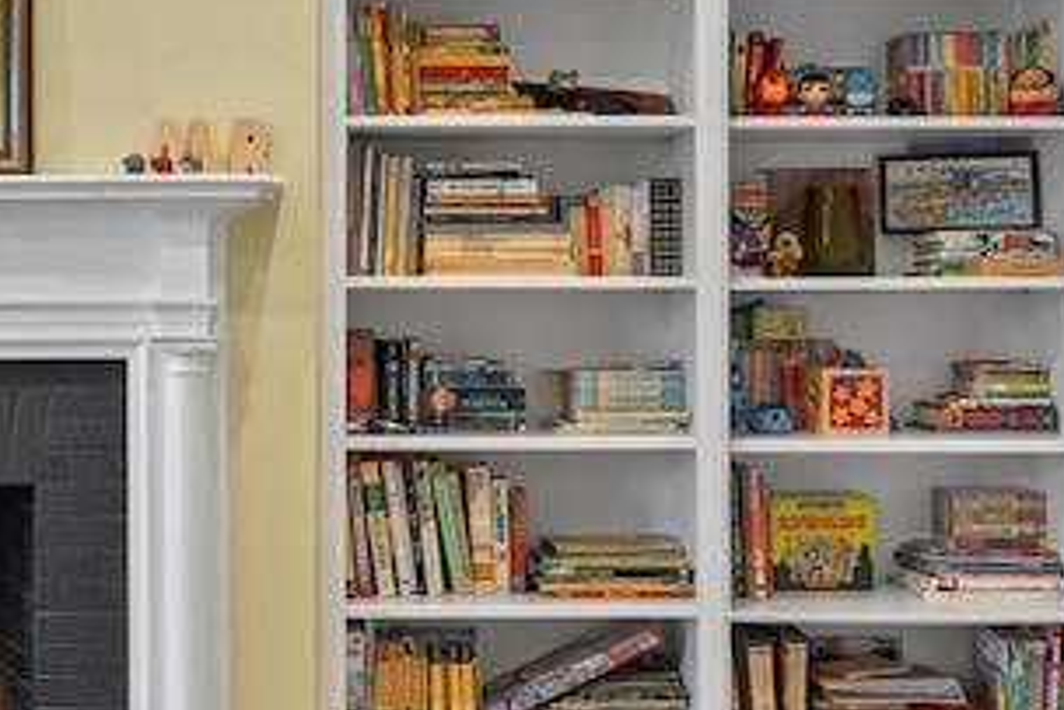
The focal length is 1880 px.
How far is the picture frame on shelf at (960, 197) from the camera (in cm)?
391.6
